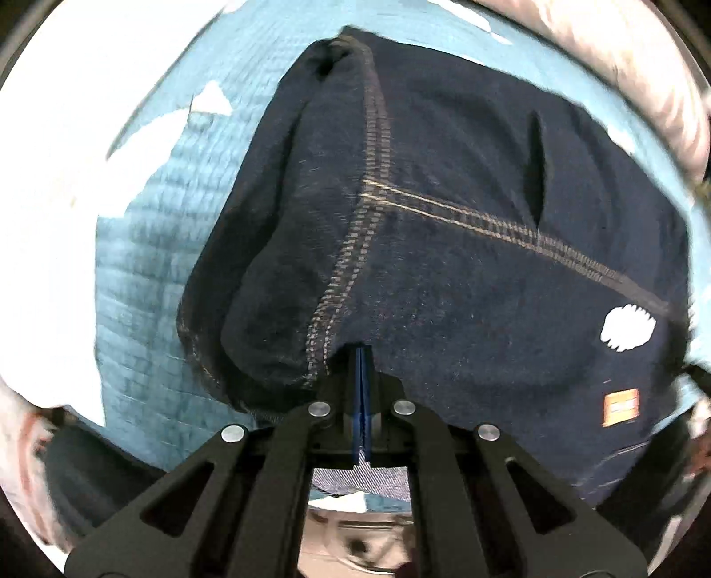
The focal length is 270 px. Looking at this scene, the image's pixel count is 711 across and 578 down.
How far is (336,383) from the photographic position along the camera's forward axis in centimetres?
8.8

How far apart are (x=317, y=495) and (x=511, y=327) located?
0.135 meters

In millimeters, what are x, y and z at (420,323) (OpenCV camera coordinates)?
(27, 15, 111)

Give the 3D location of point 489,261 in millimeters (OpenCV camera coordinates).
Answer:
(59, -12, 110)

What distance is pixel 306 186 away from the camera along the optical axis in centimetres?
9.9

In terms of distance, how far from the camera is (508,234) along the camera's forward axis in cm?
11.0

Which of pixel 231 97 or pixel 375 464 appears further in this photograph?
pixel 231 97

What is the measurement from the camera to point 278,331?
10.1 cm

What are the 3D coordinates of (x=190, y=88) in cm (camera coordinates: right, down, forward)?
(-14.0, -17.0, 15.4)

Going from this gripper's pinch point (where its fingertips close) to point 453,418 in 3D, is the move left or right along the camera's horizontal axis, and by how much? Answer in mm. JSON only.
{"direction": "right", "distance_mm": 48}

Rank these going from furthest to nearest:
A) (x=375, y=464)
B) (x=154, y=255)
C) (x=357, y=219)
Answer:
(x=154, y=255) → (x=357, y=219) → (x=375, y=464)

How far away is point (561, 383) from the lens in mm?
123

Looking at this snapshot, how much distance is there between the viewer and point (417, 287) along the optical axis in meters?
0.108

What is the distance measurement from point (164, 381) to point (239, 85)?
0.213 m

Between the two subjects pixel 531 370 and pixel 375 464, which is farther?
pixel 531 370

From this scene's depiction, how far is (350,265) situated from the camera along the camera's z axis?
0.329 ft

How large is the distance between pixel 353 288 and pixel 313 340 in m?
0.025

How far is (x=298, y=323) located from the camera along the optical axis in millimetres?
101

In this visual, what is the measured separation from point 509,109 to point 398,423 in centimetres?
19.8

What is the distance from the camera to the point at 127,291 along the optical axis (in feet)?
0.410

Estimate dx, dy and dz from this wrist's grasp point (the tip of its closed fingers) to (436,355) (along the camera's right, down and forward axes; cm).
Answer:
(3.6, -0.5, -1.6)

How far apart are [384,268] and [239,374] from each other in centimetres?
7.5

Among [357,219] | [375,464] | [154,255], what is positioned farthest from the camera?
[154,255]

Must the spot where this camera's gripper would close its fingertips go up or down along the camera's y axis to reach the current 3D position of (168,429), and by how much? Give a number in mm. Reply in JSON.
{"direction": "down", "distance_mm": 47}

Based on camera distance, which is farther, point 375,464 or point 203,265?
point 203,265

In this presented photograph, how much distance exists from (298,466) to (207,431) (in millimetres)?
100

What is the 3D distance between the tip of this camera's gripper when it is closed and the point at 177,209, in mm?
135
